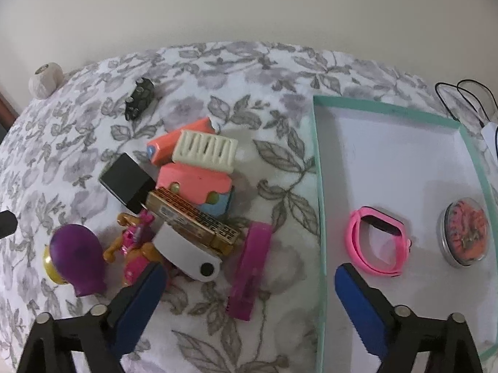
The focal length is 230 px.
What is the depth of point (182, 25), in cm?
33.3
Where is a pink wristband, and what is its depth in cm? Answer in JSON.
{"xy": [378, 245], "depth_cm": 16.8}
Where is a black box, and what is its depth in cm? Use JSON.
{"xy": [126, 182], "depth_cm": 19.0}
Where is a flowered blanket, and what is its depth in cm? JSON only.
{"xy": [208, 337], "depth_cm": 15.2}
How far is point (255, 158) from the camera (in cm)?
21.8
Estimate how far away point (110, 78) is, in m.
0.34
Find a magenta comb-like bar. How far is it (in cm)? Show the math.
Location: (249, 268)
Endpoints: (236, 266), (262, 274)
Span in pixels = √((262 − 236)² + (274 − 266)²) = 27 px
Actual span ≈ 2.1 cm
Distance = focal length × actual span ÷ span in pixels = 230 × 2.1 ÷ 27 = 17.9 cm
